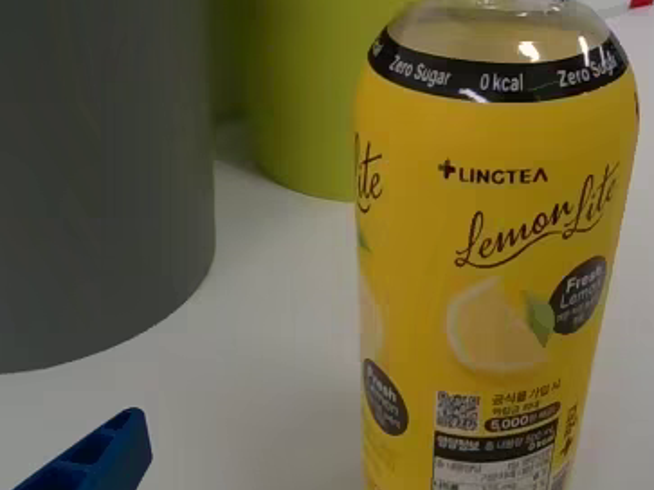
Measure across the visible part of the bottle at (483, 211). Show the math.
Real span ~ 5.8 cm
Edges: (357, 211), (622, 211)
Apparent span = 622 - 357 = 265 px
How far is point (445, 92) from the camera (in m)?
0.131
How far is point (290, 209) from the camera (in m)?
0.413
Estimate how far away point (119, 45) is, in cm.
25.4
